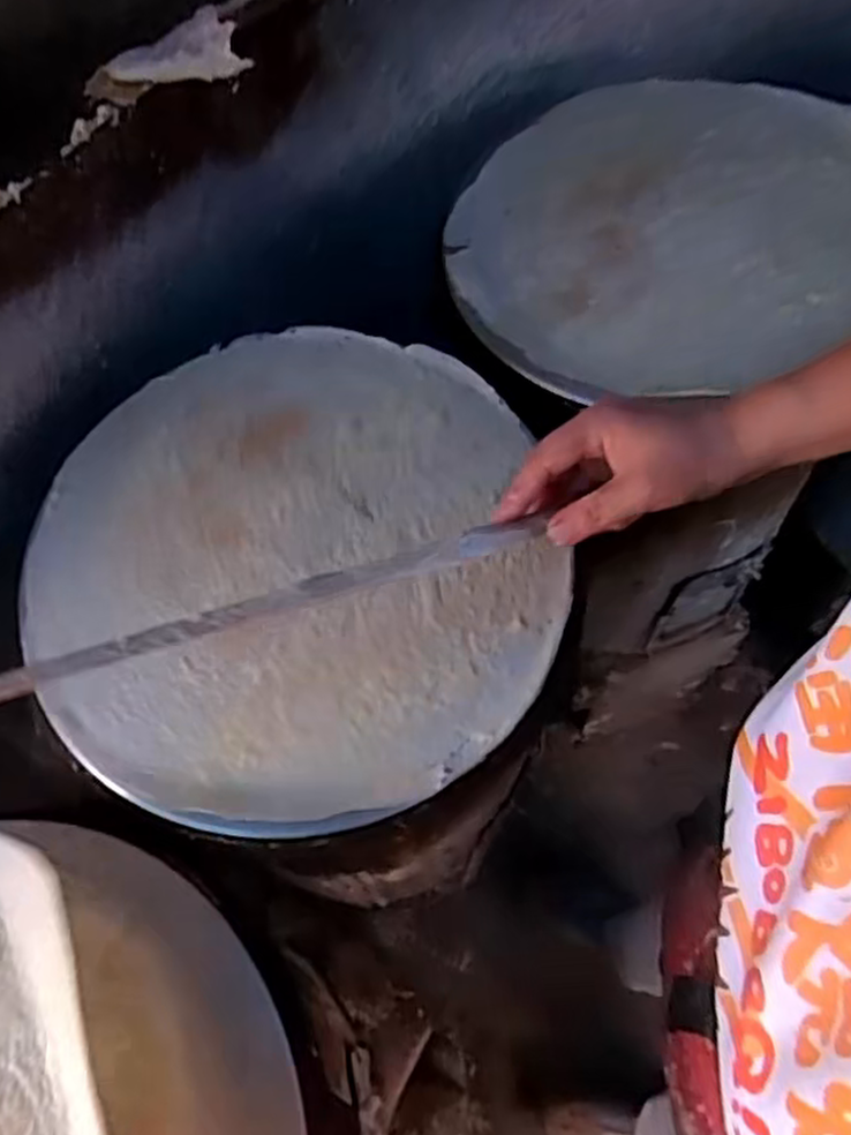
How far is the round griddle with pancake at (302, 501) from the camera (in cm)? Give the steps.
Edge pixels: (20, 580), (573, 580)
Actual size ≈ 37.8 cm
Size in pixels = 573 − 20 = 553 px
Focal length ≈ 840 px
Distance = focal length × actual size / size in pixels = 840 × 37.8 / 553 = 57.4 cm
